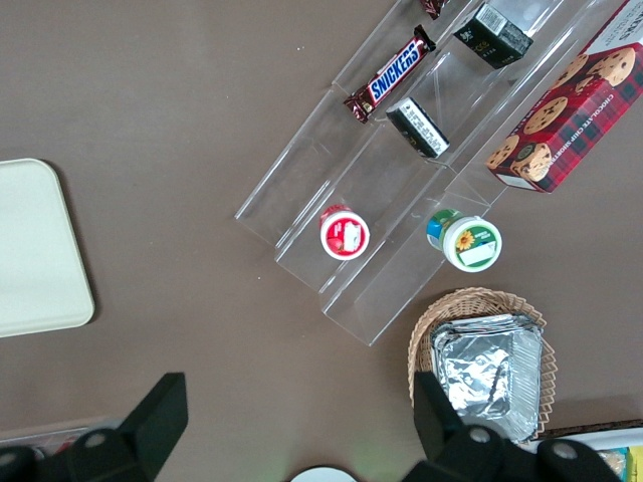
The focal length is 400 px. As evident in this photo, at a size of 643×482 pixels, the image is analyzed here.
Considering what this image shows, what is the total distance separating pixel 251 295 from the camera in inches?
24.10

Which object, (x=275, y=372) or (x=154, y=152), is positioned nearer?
(x=154, y=152)

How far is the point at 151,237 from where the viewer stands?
1.913 ft

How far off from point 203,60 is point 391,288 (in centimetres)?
39.6

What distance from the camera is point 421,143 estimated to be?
0.425m

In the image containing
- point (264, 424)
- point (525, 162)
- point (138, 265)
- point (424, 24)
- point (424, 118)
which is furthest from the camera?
point (264, 424)

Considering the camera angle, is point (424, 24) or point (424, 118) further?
point (424, 24)

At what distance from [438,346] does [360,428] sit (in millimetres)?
209

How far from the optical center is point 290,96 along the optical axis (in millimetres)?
551

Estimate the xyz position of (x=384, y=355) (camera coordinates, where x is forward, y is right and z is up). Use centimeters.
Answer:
(64.9, 9.2, -19.2)

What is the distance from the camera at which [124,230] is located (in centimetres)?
57.9

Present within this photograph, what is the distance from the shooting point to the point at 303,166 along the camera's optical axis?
57.2 cm

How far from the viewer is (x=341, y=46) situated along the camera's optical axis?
0.541 metres

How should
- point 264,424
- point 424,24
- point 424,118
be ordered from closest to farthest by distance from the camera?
point 424,118
point 424,24
point 264,424

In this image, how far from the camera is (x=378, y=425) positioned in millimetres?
674

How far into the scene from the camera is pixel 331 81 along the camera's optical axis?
549 millimetres

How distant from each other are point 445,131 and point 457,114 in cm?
2.8

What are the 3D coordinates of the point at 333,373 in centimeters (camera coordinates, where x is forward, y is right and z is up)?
(64.9, 0.9, -22.0)

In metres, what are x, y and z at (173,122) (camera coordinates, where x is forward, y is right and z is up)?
(0.549, -0.212, 0.160)

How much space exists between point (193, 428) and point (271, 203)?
1.345ft

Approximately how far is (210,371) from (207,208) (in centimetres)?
26.2

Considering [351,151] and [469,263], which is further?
[351,151]

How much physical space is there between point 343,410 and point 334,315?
0.582 ft
